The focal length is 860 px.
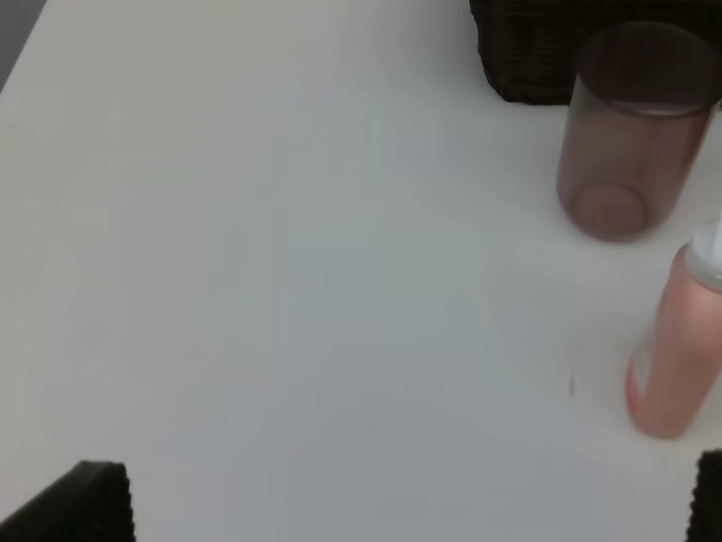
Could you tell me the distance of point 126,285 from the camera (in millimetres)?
460

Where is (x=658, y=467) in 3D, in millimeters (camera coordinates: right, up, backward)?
(135, -89, -392)

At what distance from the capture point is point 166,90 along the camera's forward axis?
1.791 feet

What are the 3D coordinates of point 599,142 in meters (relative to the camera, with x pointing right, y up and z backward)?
(0.114, 0.061, -0.411)

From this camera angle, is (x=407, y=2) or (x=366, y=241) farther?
(x=407, y=2)

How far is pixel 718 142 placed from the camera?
50.4cm

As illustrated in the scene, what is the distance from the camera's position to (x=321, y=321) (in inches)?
17.45

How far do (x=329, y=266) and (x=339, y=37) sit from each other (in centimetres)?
18.5

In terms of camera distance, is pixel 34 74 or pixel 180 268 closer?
pixel 180 268

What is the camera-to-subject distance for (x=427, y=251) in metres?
0.47

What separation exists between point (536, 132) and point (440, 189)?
0.241ft

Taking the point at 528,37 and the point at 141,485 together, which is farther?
the point at 528,37

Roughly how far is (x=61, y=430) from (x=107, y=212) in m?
0.13

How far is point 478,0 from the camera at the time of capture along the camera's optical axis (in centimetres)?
46.9

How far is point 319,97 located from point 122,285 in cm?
17.2

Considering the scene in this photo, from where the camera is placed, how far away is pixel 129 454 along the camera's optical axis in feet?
1.33

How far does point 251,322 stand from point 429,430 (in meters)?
0.11

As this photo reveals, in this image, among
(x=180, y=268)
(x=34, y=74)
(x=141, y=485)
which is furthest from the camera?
(x=34, y=74)

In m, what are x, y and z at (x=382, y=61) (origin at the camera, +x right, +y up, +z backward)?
(0.014, 0.135, -0.554)

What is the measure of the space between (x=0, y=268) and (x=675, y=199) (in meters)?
0.36

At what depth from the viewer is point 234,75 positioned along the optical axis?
551 mm

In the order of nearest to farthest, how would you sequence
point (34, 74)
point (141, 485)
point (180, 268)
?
point (141, 485)
point (180, 268)
point (34, 74)

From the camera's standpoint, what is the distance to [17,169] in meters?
0.51
